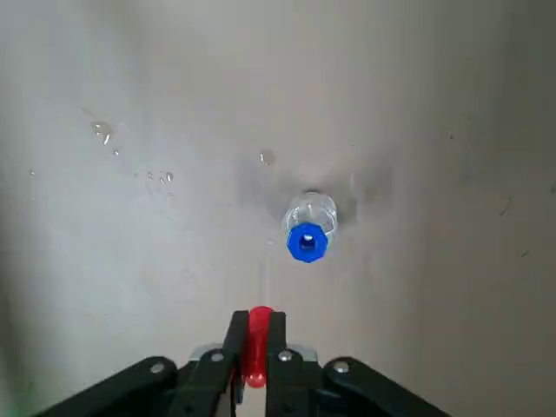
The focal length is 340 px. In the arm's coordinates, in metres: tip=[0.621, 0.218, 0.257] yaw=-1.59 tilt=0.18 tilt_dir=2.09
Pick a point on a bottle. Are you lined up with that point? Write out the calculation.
Bottle: pixel (306, 229)
Spot straight below the gripper: (295, 238)
Offset right in the picture ≈ 0.009 m
Offset up in the picture ≈ 0.007 m
Picture right, in the arm's axes = (cos(yaw), sin(yaw)) = (cos(-1.59), sin(-1.59)) = (-0.019, -1.000)
Picture up, in the arm's axes = (-sin(yaw), cos(yaw)) = (1.000, -0.019)
Move = offset right * picture right + offset up * picture up = 0.009 * (-0.019, -1.000) + 0.007 * (1.000, -0.019) = (0.007, -0.009) m
Target = tip + move = (0.621, 0.218) + (0.007, -0.009) = (0.628, 0.209) m
Length of the move = sqrt(0.007^2 + (-0.009)^2) = 0.011 m
Lined up (within 0.02 m)? 0.011 < 0.02, so yes
